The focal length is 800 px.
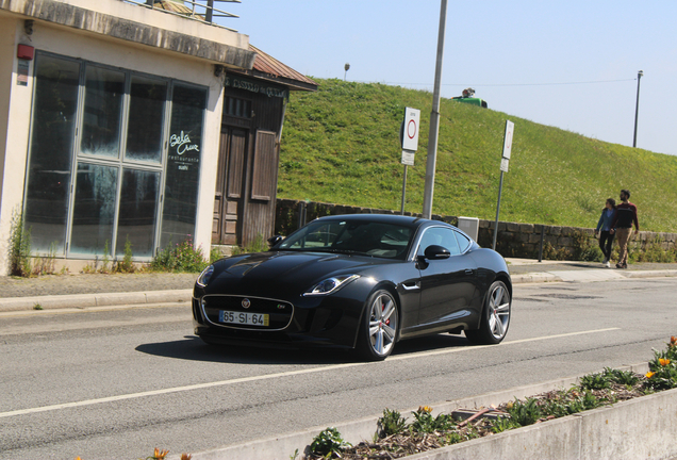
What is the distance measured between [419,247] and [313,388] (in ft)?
8.19

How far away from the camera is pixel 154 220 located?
47.1 ft

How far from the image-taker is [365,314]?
7.14 meters

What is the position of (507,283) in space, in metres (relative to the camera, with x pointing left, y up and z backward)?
(-2.03, -0.65, -9.60)

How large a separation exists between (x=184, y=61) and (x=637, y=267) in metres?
15.8

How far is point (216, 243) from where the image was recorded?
1866 centimetres

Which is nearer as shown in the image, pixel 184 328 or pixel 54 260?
pixel 184 328

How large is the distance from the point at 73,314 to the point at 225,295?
3733mm

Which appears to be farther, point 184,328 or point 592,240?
point 592,240

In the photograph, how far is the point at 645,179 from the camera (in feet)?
163

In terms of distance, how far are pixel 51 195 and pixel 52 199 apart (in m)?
0.07

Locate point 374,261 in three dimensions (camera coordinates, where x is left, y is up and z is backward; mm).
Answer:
(-349, -307, -7797)

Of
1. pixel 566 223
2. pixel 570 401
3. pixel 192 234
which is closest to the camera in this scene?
pixel 570 401

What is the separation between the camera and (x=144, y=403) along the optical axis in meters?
5.63

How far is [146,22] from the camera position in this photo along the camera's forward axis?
1384 cm

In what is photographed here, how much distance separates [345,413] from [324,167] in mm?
30368

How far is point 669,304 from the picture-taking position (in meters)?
15.1

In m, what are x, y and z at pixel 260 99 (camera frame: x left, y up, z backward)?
(1.85, 3.08, -18.80)

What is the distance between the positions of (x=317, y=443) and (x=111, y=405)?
7.37 ft

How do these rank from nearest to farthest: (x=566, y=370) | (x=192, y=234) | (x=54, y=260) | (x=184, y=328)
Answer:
1. (x=566, y=370)
2. (x=184, y=328)
3. (x=54, y=260)
4. (x=192, y=234)

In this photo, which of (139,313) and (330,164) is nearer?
(139,313)

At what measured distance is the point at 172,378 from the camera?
6.46 meters

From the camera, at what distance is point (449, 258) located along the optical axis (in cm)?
873
